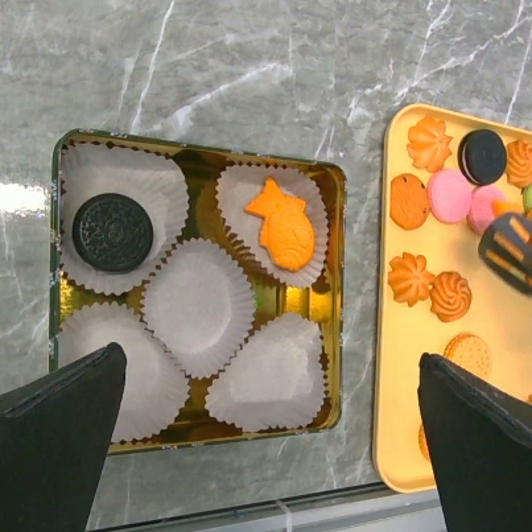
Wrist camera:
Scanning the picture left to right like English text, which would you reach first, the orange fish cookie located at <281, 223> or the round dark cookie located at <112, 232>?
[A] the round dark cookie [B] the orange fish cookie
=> [A] the round dark cookie
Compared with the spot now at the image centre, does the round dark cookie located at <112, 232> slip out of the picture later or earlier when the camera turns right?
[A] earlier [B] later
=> [A] earlier
